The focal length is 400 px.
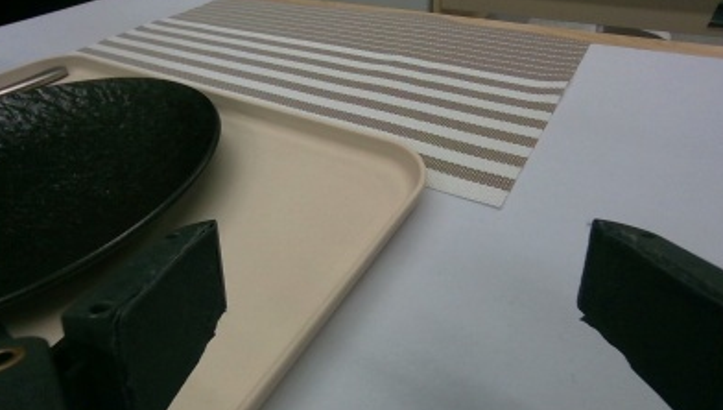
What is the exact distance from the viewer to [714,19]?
40.98 inches

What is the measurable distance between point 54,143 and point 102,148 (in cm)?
3.6

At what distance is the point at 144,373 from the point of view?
6.4 cm

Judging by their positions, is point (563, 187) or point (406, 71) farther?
point (406, 71)

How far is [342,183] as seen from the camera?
0.706 feet

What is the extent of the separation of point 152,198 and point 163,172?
0.023 meters

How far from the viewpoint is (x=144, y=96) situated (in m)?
0.274

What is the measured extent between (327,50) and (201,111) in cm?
16.1

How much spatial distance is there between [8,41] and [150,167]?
1.239 ft

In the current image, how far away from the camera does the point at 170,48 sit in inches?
15.59

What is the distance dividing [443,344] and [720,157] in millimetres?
196

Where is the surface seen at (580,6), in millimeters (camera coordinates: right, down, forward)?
(653, -592, 1185)

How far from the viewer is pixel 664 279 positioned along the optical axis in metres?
0.071

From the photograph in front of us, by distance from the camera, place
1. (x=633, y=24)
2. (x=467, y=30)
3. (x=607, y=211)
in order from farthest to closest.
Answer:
(x=633, y=24) > (x=467, y=30) > (x=607, y=211)

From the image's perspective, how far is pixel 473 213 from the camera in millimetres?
195

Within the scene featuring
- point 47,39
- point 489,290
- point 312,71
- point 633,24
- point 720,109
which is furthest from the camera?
point 633,24

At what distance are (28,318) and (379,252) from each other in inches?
5.74

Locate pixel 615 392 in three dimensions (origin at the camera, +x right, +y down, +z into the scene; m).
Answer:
(0.083, 0.061, 0.128)

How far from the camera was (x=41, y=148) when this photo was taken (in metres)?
0.256

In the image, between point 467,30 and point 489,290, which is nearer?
point 489,290

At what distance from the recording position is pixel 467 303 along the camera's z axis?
0.157 m

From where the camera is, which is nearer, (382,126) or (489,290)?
(489,290)

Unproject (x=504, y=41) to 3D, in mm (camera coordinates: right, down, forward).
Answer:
(127, -145, 355)
